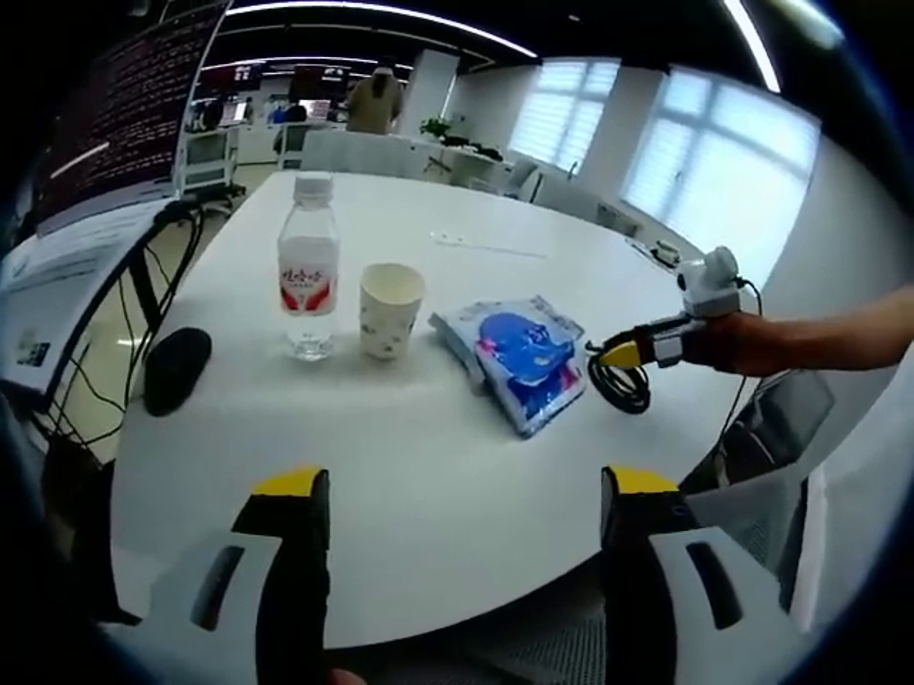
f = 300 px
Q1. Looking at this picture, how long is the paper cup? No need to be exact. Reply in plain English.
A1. Around 10 centimetres, longest side.

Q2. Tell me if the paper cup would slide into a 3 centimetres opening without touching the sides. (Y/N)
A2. N

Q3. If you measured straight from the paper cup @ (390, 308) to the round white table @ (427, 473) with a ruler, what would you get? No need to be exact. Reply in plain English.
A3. Around 14 centimetres.

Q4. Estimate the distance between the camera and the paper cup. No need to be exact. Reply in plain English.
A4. Looks like 25 centimetres.

